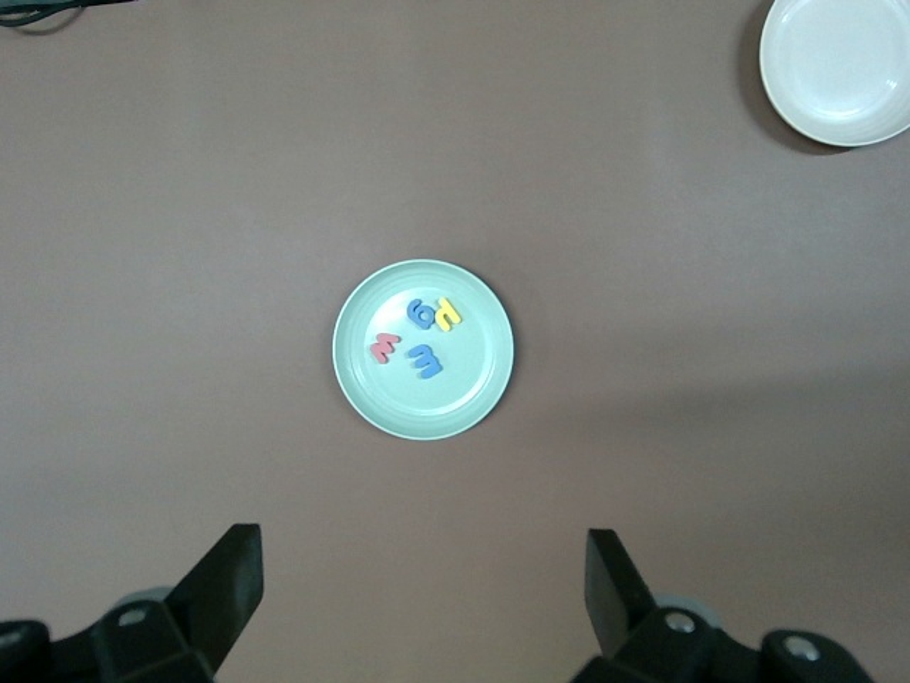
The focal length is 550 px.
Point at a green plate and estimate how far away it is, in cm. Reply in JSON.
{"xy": [361, 387], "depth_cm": 62.6}
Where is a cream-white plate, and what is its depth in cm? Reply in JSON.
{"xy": [839, 64], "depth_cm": 58.1}
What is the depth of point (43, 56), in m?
0.618
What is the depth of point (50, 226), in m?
0.632
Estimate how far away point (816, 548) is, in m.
0.640
